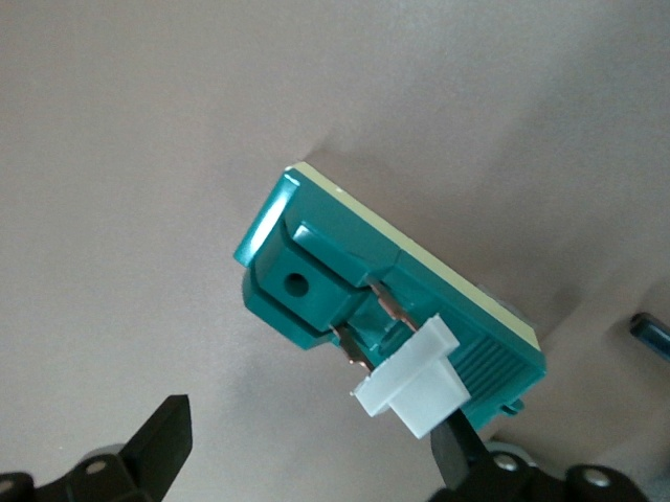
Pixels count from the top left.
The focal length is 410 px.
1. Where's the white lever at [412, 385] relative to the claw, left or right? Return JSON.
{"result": "right"}
